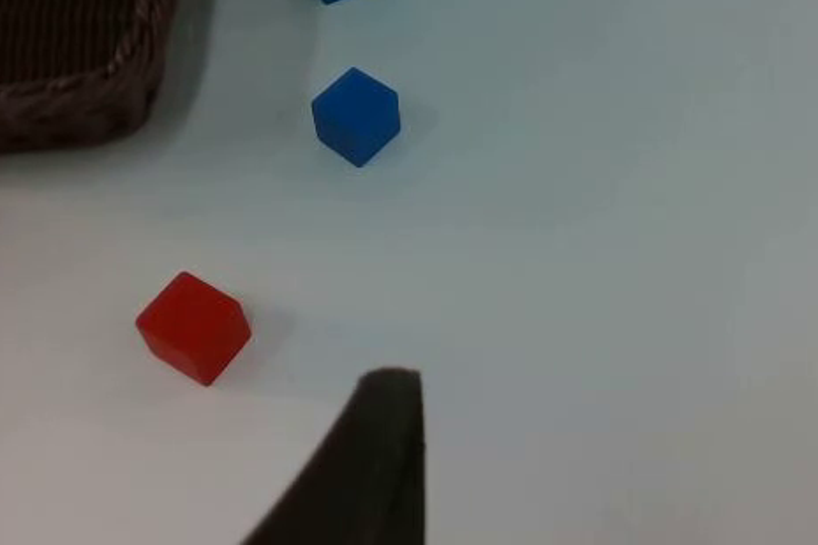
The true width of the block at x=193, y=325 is 3.8 centimeters.
